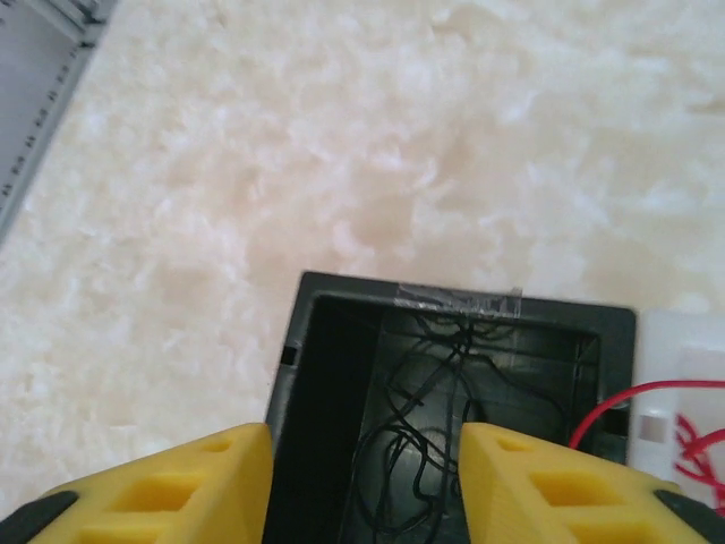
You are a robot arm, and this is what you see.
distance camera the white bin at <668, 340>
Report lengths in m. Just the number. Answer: 0.130
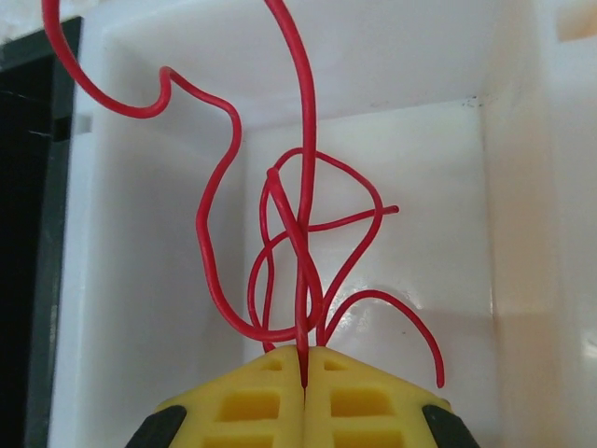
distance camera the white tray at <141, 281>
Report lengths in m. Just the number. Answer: 0.106
